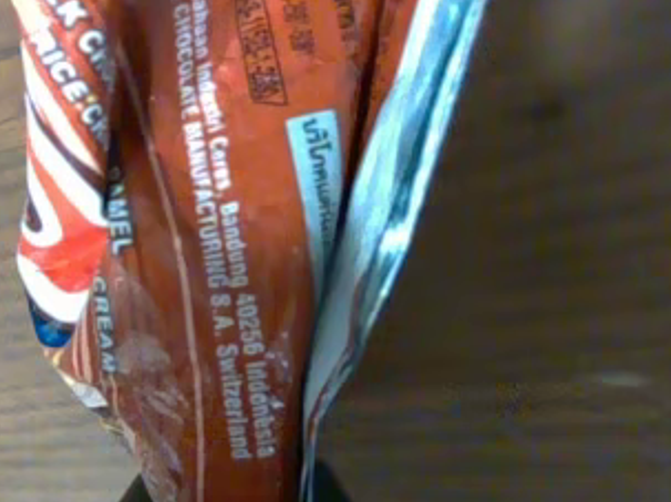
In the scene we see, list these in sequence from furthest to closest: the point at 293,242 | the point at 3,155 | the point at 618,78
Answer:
the point at 3,155 > the point at 618,78 > the point at 293,242

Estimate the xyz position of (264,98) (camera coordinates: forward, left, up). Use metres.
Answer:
(0.069, 0.007, 0.015)

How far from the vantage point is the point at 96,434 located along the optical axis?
0.12 meters

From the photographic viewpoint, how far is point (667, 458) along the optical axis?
9.3 centimetres

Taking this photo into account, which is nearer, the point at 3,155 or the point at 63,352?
the point at 63,352

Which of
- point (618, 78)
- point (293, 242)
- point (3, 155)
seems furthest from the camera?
point (3, 155)

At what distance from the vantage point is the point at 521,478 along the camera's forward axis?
9.8cm

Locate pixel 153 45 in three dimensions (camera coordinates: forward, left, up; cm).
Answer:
(7.1, 1.9, 2.1)

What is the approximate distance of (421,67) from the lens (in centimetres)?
7.0

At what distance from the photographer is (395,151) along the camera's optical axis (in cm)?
7.1

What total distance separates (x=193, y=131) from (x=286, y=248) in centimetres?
1.5

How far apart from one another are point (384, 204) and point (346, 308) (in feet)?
0.04

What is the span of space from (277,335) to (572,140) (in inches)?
1.95

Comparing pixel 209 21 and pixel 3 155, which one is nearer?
pixel 209 21

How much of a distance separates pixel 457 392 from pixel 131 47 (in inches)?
2.42

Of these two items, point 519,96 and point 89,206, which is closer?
point 89,206

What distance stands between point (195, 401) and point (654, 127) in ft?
0.21

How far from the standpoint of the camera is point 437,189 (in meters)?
0.10

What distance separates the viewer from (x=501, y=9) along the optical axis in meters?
0.10

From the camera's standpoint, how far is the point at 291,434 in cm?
6.7

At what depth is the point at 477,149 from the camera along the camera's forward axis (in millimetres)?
99

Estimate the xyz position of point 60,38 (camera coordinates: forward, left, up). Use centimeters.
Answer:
(7.0, 2.8, 2.2)

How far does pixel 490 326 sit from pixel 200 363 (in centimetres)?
4.6
